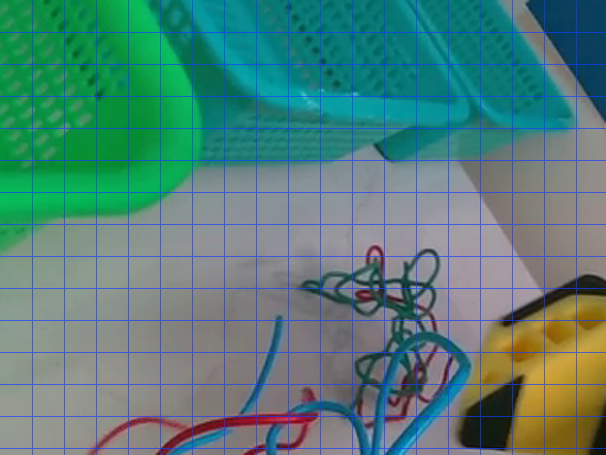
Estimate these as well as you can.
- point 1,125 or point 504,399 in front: point 504,399
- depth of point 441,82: 52 centimeters
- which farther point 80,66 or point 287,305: point 287,305
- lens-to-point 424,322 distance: 52 centimeters
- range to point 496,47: 78 centimeters
